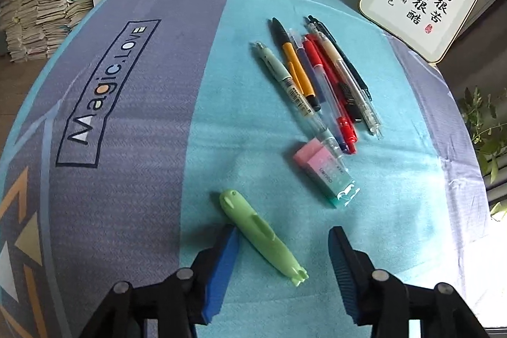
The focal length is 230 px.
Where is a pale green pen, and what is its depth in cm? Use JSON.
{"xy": [252, 226], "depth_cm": 12.1}
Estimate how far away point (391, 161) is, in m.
0.187
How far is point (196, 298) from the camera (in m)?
0.066
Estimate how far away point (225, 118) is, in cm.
14.7
